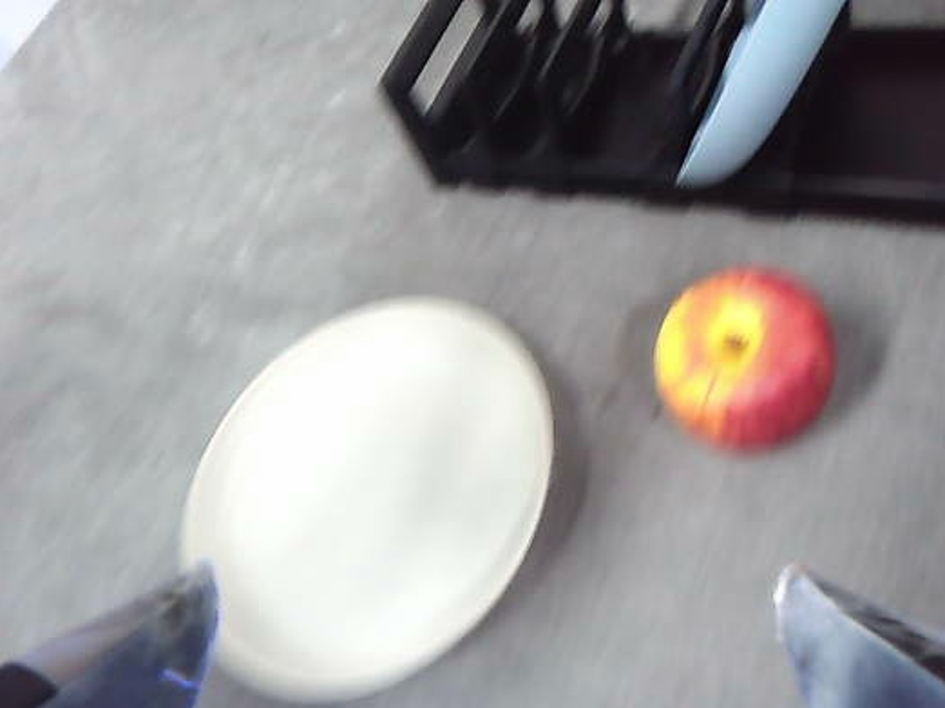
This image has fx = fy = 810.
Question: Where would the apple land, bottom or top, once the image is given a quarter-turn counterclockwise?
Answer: Top

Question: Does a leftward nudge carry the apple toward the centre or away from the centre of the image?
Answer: Toward the centre

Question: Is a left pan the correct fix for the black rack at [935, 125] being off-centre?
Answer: No

